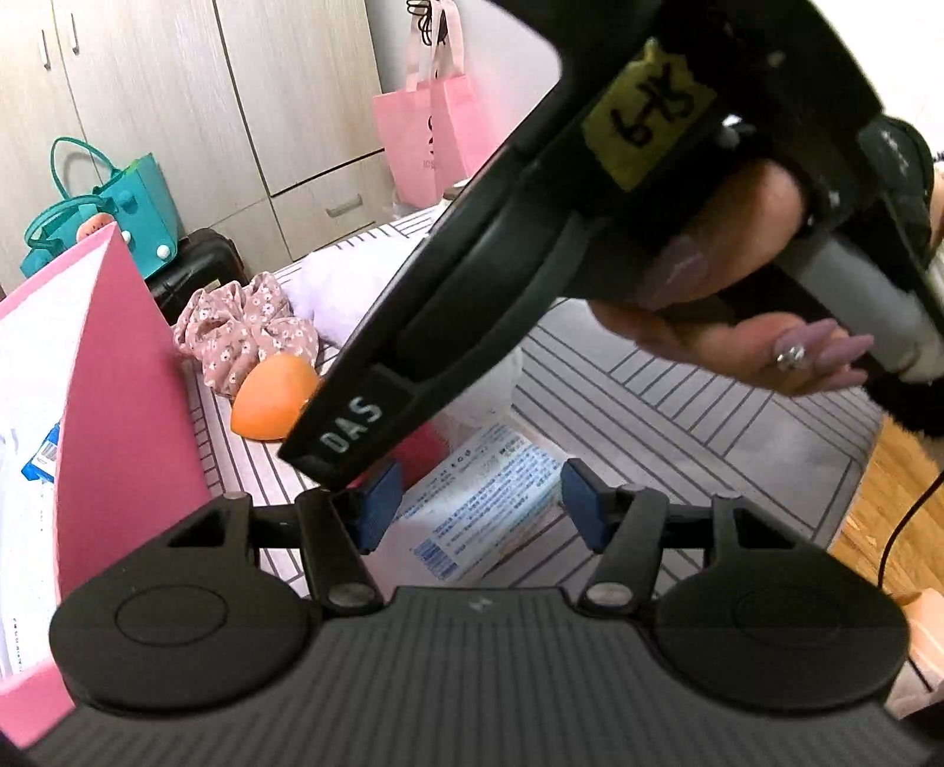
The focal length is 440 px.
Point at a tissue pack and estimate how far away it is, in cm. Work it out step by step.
Location: (484, 508)
Opposite edges: (430, 473), (502, 556)
Apparent size = √((502 - 430)² + (556 - 473)²) = 110 px
True size ≈ 4.2 cm
Distance from the camera = focal length × true size / apparent size = 440 × 4.2 / 110 = 16.8 cm
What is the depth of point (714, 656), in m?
0.043
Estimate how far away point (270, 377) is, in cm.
20.4
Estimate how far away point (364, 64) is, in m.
0.859
